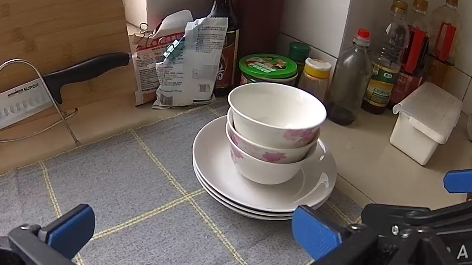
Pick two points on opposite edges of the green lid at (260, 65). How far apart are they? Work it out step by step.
True size ≈ 10.2 cm
Edges: (238, 64), (297, 67)
Size in the image = √((297 - 238)² + (67 - 64)²) = 59 px
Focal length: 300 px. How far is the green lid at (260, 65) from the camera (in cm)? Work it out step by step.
Depth = focal length × true size / size in the image = 300 × 10.2 / 59 = 51.9 cm
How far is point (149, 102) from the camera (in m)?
0.54
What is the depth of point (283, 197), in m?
0.34
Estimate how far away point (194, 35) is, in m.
0.47
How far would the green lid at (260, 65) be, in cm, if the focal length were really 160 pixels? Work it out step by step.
Depth = focal length × true size / size in the image = 160 × 10.2 / 59 = 27.7 cm
